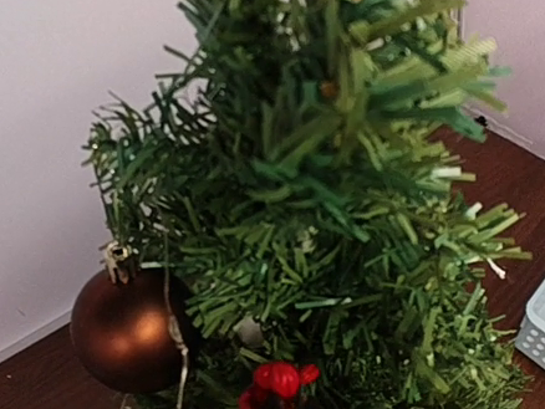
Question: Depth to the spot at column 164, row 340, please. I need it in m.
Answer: Depth: 0.126 meters.

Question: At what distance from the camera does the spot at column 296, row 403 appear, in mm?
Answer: That's 88 millimeters.

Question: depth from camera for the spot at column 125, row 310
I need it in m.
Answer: Roughly 0.124 meters.

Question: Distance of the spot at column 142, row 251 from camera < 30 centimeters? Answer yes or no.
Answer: yes

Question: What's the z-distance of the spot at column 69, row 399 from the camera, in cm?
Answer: About 46.4 centimeters from the camera.

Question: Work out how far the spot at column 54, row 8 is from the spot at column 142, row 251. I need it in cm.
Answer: roughly 38.4 centimeters

